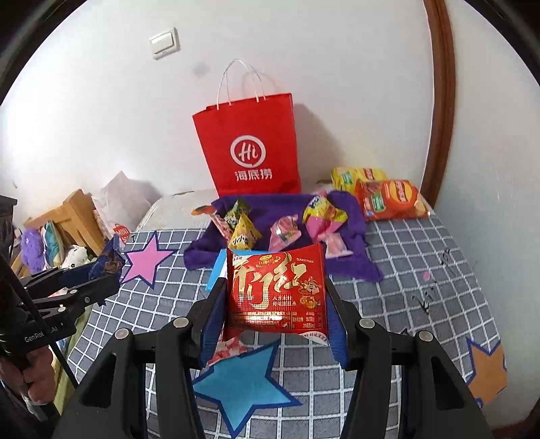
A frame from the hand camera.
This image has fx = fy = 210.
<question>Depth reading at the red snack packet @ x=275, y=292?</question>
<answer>97 mm from the camera.</answer>
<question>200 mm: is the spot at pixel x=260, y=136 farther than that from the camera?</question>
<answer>yes</answer>
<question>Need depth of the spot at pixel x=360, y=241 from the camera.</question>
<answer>Somewhere near 376 mm.</answer>
